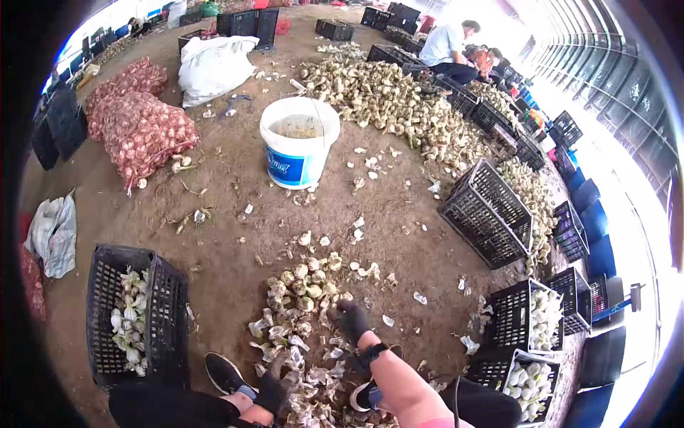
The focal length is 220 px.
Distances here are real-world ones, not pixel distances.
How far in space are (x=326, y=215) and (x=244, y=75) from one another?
1033 mm

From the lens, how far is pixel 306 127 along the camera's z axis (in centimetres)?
80.0

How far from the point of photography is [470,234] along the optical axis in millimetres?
872

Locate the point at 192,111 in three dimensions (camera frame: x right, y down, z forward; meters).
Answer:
(-0.813, -0.554, 0.792)

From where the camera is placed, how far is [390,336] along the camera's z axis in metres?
0.64

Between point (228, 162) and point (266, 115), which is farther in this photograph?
point (228, 162)

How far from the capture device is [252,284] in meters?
0.60

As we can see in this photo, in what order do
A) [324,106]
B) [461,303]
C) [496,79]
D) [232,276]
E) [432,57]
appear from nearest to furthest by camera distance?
[232,276] → [324,106] → [461,303] → [432,57] → [496,79]

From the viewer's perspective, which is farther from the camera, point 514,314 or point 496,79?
point 496,79

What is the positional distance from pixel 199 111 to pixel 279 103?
0.58 metres

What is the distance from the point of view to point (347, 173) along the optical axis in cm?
91.8

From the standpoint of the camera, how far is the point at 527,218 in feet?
2.69

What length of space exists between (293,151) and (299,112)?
0.618 feet

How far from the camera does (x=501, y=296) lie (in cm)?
76.3

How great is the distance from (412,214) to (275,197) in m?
0.55

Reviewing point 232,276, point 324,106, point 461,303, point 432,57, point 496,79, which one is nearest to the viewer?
point 232,276

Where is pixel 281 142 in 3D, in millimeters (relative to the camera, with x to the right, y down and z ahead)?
(-212, -236, 606)

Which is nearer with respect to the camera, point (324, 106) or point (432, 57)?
point (324, 106)

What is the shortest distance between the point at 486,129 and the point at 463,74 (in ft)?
1.90

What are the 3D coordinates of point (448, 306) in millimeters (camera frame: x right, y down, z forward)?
(369, 325, 738)

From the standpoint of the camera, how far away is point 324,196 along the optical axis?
2.708 feet

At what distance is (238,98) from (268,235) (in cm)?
84.3

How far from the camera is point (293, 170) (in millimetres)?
703
